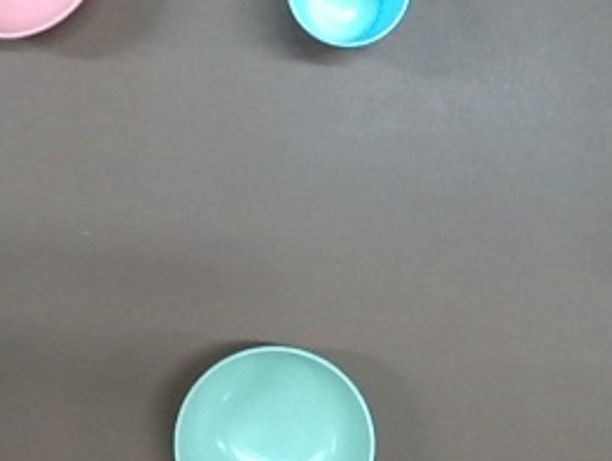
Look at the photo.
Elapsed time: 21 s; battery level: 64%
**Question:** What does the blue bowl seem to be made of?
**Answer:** Possibly plastic or glazed ceramic

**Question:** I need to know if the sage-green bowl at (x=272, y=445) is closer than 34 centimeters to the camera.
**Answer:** No

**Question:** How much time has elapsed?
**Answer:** 21 s

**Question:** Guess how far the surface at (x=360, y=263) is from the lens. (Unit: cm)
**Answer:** I'd say 65.2 centimeters.

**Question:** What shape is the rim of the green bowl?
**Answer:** The rim of the green bowl is round.

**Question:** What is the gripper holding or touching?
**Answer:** No gripper is visible in the photo, and nothing is seen being held.

